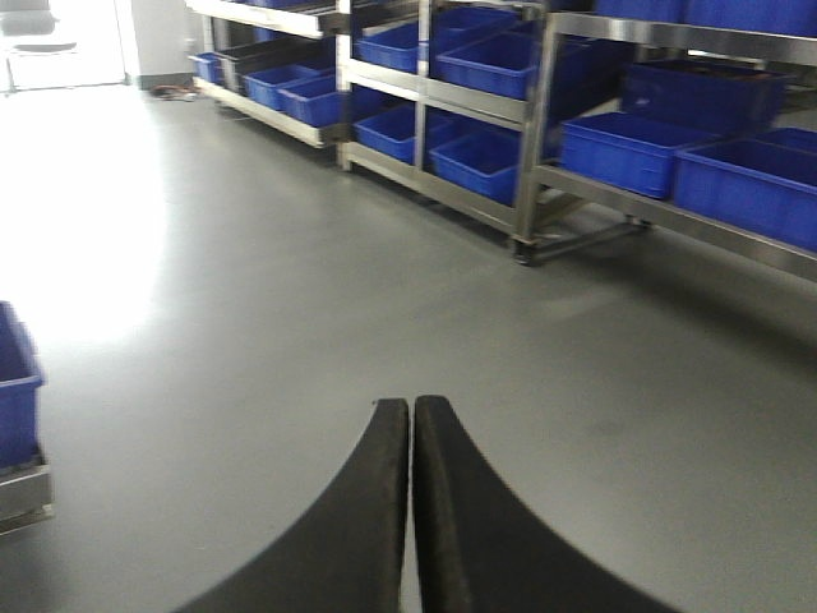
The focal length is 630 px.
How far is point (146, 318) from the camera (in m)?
2.00
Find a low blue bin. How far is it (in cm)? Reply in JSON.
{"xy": [21, 377], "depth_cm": 116.5}
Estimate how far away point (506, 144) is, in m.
2.83
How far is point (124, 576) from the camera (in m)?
1.17
